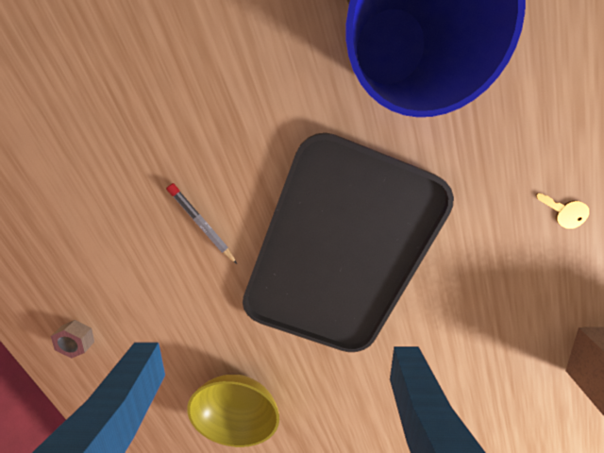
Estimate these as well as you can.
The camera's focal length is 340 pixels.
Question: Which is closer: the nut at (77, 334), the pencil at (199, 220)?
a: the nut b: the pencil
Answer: b

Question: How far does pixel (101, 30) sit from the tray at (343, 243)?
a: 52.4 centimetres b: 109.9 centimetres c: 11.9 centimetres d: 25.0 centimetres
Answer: d

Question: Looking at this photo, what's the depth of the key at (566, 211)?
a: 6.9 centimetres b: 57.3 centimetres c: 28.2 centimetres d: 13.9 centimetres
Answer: c

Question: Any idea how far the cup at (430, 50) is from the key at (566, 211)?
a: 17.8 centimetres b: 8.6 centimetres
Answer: a

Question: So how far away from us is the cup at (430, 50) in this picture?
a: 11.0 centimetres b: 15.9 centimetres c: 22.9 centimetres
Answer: c

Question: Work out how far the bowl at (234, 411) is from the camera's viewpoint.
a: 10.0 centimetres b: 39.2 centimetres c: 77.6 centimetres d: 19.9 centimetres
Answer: b

